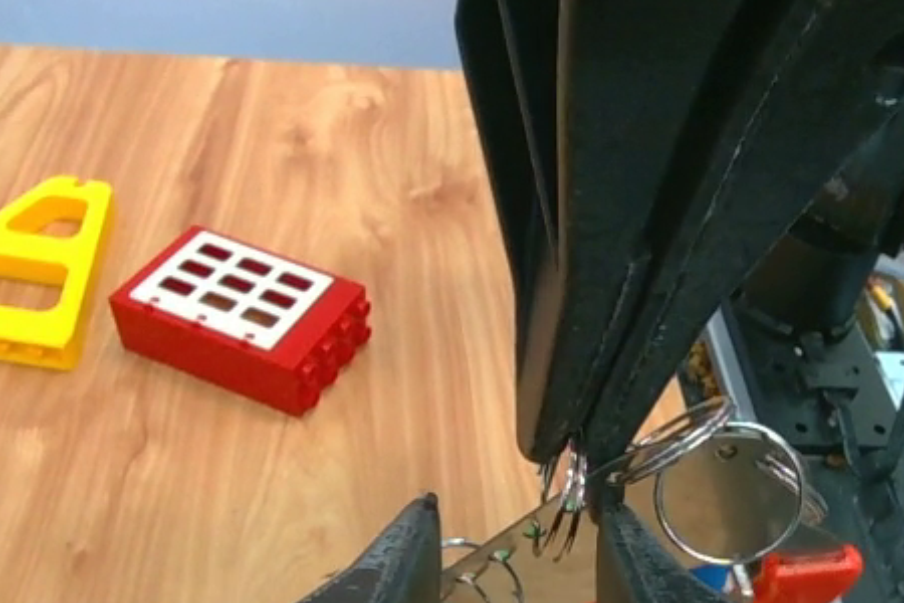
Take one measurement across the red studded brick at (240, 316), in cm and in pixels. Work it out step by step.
Physical size ≈ 6.8 cm
Edge pixels: (214, 382), (266, 251)
Size in the image = √((266 − 214)² + (382 − 251)²) = 141 px
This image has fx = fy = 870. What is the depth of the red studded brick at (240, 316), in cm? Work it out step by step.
Depth = focal length × physical size / size in the image = 870 × 6.8 / 141 = 42.0 cm
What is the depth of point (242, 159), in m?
0.523
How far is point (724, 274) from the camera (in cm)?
11.5
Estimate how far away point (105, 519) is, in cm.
34.6
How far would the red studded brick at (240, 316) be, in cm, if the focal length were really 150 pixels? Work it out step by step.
Depth = focal length × physical size / size in the image = 150 × 6.8 / 141 = 7.2 cm
